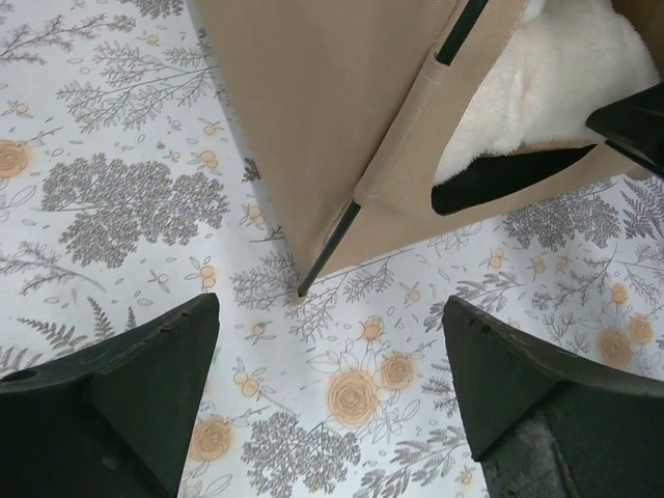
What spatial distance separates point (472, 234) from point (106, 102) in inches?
12.99

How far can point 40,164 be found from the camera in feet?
0.970

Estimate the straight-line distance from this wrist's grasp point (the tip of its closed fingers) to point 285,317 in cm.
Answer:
16.8

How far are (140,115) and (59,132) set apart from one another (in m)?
0.059

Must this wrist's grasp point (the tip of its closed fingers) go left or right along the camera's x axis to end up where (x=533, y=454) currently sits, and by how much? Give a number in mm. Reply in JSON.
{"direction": "right", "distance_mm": 43}

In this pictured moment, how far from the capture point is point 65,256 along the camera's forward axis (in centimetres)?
28.4

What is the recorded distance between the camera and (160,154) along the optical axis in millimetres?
319

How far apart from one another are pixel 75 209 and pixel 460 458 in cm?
34.9

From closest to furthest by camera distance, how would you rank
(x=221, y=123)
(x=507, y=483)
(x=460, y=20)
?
(x=507, y=483)
(x=460, y=20)
(x=221, y=123)

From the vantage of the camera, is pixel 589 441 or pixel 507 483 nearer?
pixel 589 441

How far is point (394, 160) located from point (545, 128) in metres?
0.189

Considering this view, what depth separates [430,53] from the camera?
0.507ft

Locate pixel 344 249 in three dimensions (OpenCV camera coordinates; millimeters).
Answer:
(8, -2, 273)

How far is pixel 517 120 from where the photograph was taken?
0.975ft

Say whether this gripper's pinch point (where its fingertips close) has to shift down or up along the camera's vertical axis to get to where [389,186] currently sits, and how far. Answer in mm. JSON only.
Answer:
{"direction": "up", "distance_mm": 54}

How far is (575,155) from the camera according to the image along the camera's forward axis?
346mm

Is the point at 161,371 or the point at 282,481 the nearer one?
the point at 161,371

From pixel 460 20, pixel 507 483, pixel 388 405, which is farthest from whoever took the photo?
pixel 388 405

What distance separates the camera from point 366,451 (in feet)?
0.986

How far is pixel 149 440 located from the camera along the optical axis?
95mm

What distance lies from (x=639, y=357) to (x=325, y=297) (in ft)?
1.025

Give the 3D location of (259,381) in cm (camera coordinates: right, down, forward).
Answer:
(-5.4, 9.4, 29.5)

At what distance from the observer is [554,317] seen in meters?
0.371

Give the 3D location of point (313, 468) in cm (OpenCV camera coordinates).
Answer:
(-1.4, 15.5, 28.9)

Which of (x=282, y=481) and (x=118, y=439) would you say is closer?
(x=118, y=439)

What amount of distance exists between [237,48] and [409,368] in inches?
10.80

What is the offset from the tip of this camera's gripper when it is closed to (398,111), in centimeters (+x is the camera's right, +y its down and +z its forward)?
(3.0, -8.1, 2.7)
